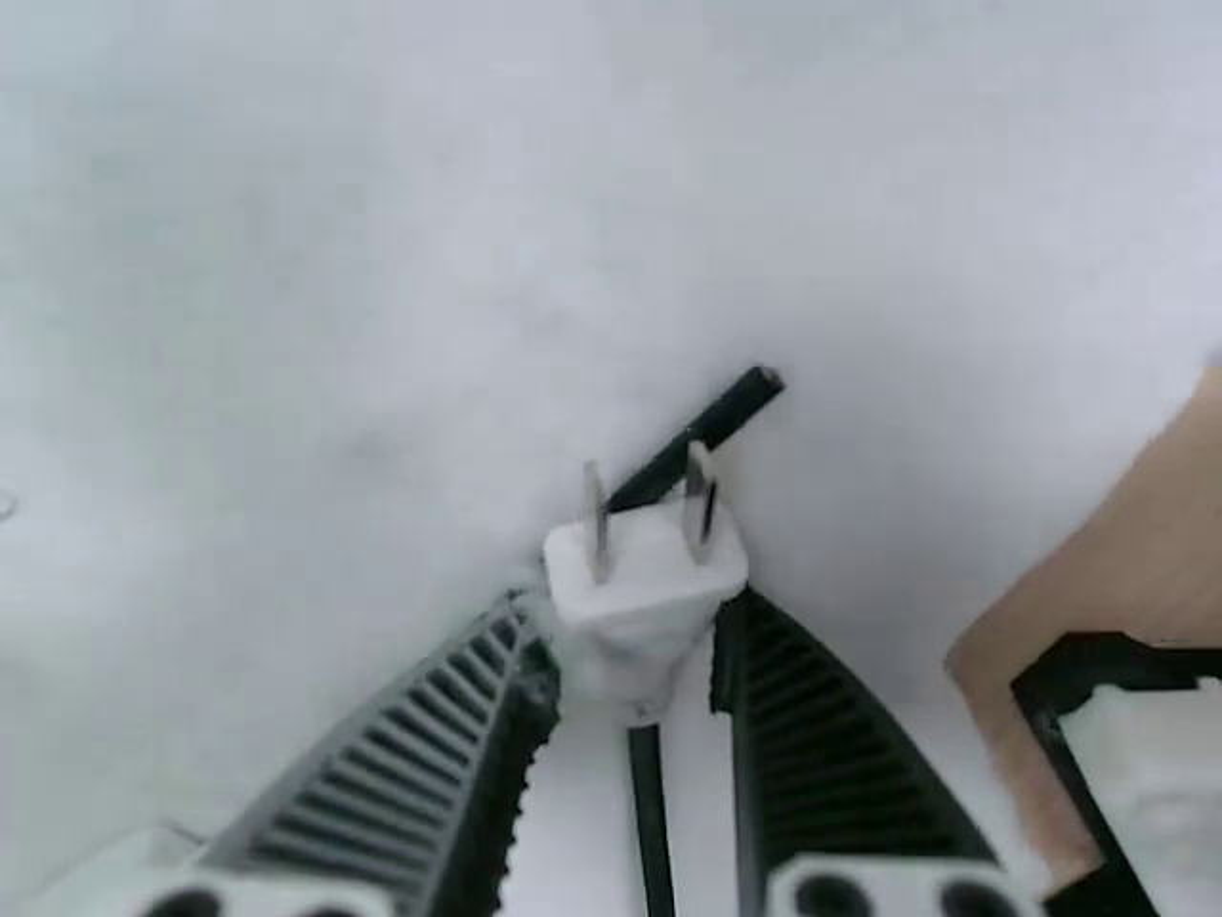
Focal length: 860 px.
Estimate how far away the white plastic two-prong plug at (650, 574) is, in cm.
11.1
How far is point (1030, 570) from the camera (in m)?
0.125
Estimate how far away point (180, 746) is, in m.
0.155
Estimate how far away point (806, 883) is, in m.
0.079
